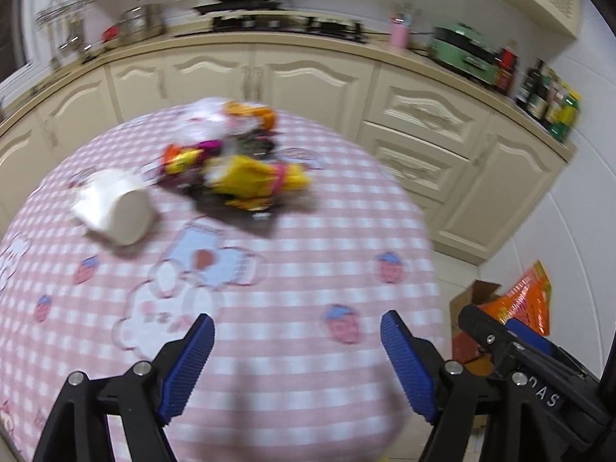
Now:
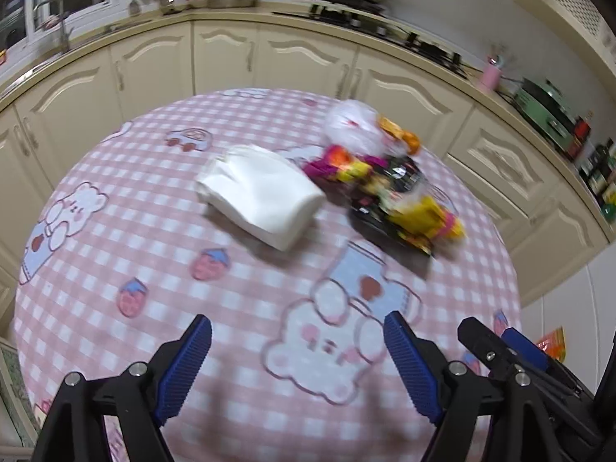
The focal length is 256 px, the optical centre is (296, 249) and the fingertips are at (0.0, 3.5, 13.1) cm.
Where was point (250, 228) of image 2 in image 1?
[103, 233]
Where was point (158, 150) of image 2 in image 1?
[62, 194]
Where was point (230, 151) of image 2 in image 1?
[92, 178]
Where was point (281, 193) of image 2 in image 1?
[109, 198]
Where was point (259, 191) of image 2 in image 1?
[102, 202]
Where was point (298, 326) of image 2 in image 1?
[140, 303]
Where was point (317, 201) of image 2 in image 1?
[137, 195]
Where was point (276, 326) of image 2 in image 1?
[123, 307]
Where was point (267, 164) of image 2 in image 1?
[107, 180]
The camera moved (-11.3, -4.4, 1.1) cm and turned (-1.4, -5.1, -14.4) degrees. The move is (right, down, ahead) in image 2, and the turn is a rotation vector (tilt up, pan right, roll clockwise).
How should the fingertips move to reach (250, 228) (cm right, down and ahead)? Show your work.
Match in image 1: (103, 233)
Lens distortion: too large to triangulate
Depth by eye ~ 17.8 cm
Right of the camera = (x - centre x) * depth / focal length = (250 - 296) * 17.8 / 256 = -3.2 cm
Down from the camera = (y - centre y) * depth / focal length = (228 - 249) * 17.8 / 256 = -1.5 cm
Offset = (right, down, depth) - fingertips = (-3.2, -1.5, 17.8) - (0.0, 3.5, 13.1) = (-3.2, -5.0, 4.7) cm
If I closed now, would that point be between the fingertips? no
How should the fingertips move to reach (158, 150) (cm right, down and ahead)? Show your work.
Match in image 1: (62, 194)
Lens distortion: too large to triangulate
Depth by eye ~ 24.5 cm
Right of the camera ~ -15.7 cm
Down from the camera ~ -11.2 cm
Offset = (right, down, depth) - fingertips = (-15.7, -11.2, 24.5) - (0.0, 3.5, 13.1) = (-15.7, -14.7, 11.4) cm
If I closed now, would that point be between the fingertips? no
